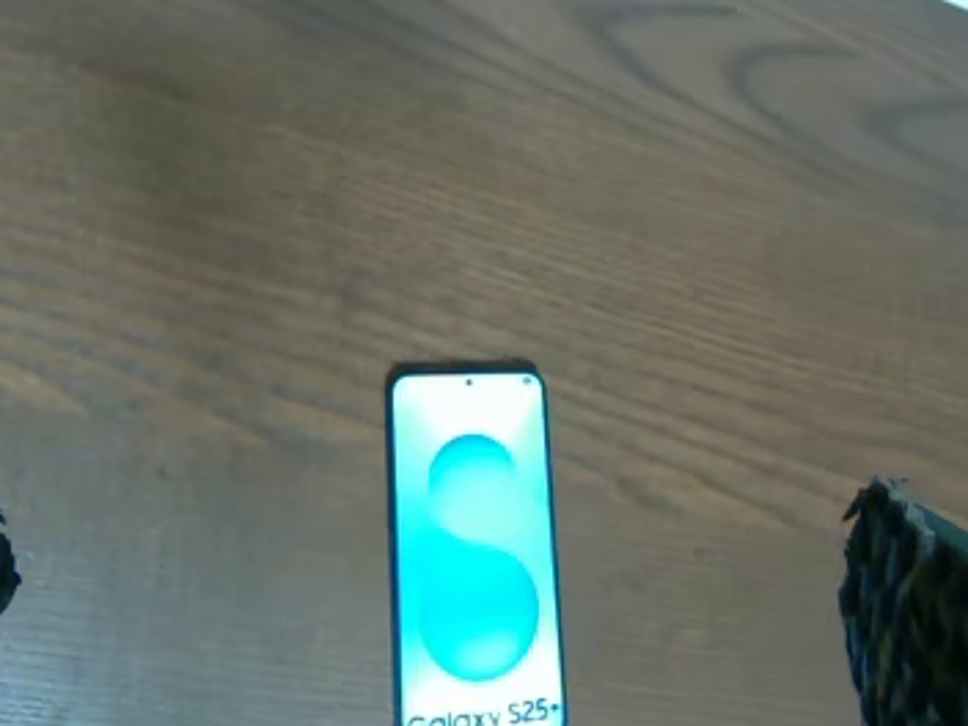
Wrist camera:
In the left-right direction, the phone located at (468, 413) is displaced from the claw by 14 mm to the right.
The along-axis distance from the fingertips to the phone works out to 250 mm.
